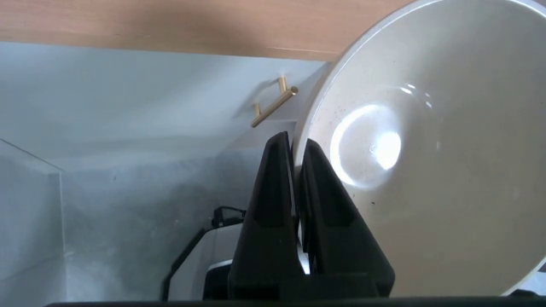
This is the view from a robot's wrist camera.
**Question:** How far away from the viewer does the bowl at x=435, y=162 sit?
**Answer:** about 18.2 centimeters

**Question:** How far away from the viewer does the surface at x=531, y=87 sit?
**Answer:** about 14.9 centimeters

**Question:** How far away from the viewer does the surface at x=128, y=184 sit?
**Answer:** about 77.9 centimeters

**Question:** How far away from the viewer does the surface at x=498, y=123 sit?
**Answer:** about 16.4 centimeters

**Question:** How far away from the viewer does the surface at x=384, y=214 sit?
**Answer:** about 18.4 centimeters

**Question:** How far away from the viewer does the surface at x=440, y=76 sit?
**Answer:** about 16.1 centimeters

